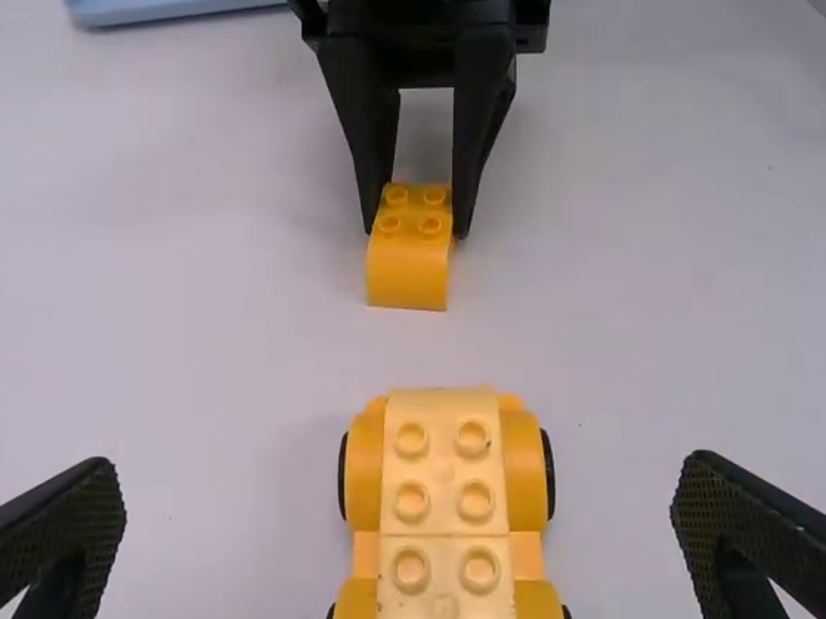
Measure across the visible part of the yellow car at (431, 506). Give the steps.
Physical span: about 5.5 cm
Edge pixels: (345, 506), (548, 506)
Apparent span = 548 - 345 = 203 px
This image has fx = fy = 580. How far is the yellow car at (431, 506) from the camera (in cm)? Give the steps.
Distance = focal length * physical span / apparent span = 580 * 5.5 / 203 = 15.7 cm
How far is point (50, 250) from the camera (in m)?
0.27
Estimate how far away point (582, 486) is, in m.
0.18
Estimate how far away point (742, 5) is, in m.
0.35
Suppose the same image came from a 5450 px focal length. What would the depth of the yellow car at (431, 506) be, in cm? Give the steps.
Distance = focal length * physical span / apparent span = 5450 * 5.5 / 203 = 147.7 cm
